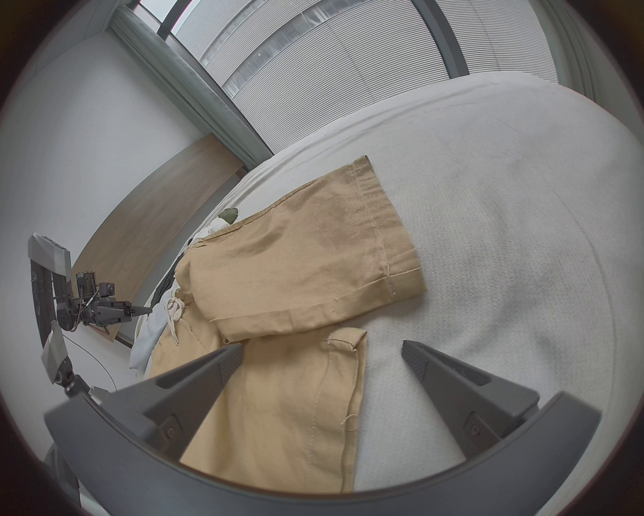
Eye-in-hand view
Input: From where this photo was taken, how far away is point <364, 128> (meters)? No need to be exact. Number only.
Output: 0.38
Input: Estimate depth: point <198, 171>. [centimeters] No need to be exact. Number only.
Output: 97
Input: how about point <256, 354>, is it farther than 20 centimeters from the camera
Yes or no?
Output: no
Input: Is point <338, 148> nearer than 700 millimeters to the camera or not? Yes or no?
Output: yes
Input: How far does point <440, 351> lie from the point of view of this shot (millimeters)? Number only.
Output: 67
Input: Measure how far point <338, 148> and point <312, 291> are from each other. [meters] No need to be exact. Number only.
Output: 0.38
